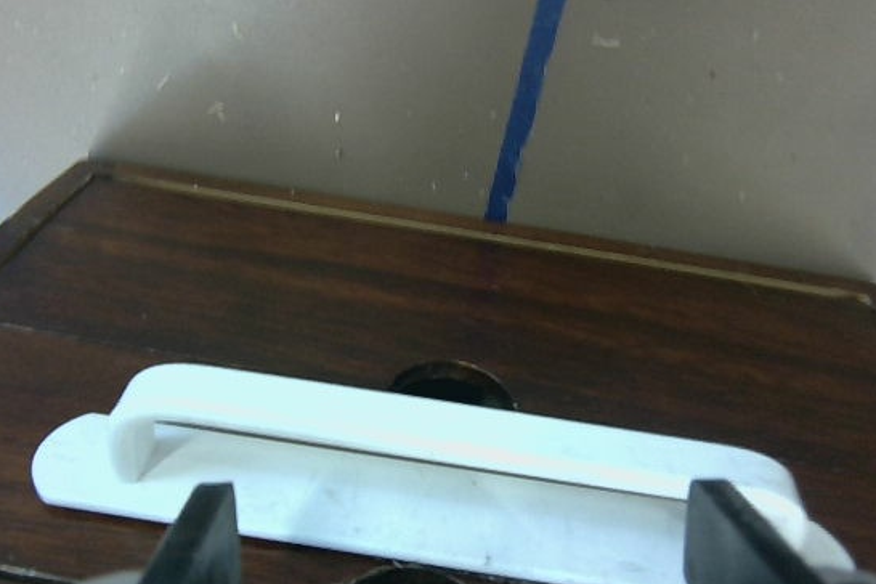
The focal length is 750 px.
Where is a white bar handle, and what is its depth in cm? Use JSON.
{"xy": [443, 438], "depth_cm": 17.2}
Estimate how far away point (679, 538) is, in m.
0.187
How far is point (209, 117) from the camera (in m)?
0.312
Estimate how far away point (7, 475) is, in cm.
19.1
